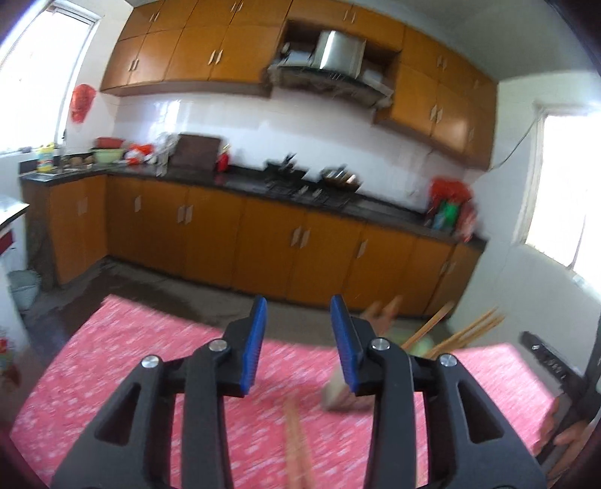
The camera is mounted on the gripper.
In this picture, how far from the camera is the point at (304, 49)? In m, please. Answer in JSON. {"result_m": 1.44}
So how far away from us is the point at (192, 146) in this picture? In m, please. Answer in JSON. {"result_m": 1.65}
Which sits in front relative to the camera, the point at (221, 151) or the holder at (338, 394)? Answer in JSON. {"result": "holder at (338, 394)"}
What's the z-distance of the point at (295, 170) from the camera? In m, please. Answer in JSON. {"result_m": 1.43}
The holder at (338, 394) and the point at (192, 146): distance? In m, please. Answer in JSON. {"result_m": 1.96}
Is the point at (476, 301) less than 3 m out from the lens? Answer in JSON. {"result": true}
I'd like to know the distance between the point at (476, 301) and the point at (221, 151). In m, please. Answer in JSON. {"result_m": 2.48}
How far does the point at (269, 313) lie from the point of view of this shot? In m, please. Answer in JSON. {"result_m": 1.48}
